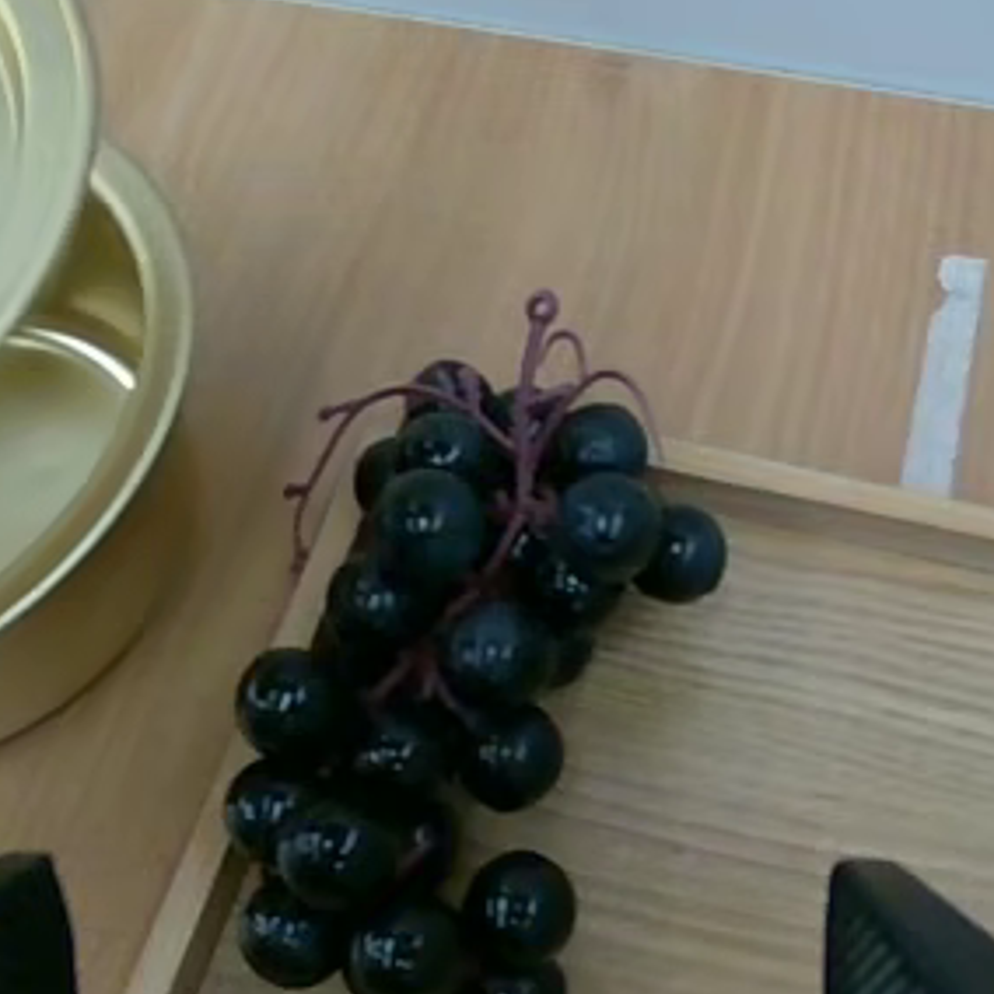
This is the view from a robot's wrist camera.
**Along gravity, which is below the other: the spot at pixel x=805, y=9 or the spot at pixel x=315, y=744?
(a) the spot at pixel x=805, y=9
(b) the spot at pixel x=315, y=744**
a

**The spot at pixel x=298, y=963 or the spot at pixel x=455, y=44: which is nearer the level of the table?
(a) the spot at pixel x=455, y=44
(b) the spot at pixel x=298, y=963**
a

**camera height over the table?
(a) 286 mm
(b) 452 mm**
a

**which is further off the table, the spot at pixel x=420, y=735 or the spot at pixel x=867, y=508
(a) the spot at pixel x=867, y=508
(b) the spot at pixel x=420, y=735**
b

